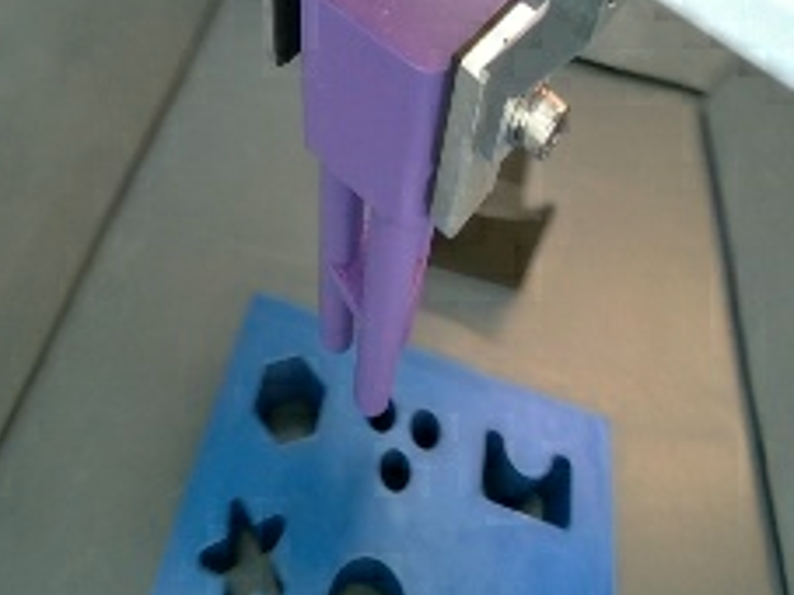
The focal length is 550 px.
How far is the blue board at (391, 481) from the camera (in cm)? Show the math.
Real size ≈ 23.7 cm
Endpoints: (190, 481), (610, 481)
Apparent size = 610 - 190 = 420 px
Depth = focal length · real size / apparent size = 550 · 23.7 / 420 = 31.0 cm
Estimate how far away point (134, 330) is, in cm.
39.6
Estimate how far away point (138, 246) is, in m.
0.431
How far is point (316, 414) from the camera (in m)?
0.362
